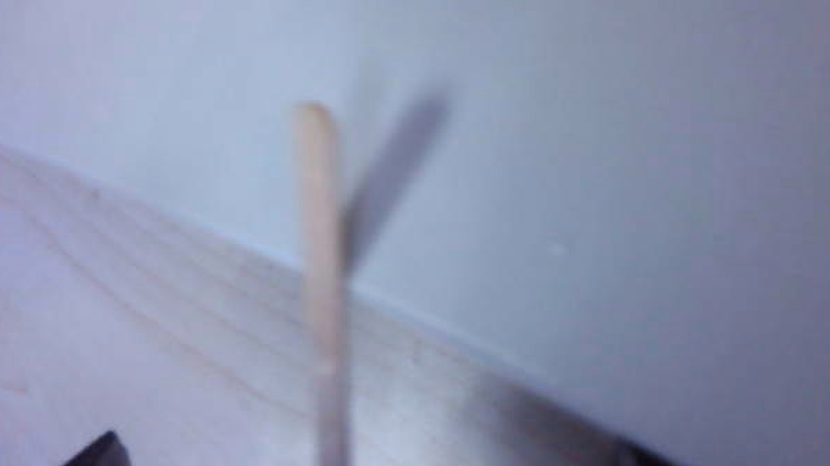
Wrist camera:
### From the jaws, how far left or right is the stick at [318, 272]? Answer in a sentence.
It comes to 0.005 meters left.

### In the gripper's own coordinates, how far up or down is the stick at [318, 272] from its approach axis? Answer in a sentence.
Offset is 0.032 meters up.

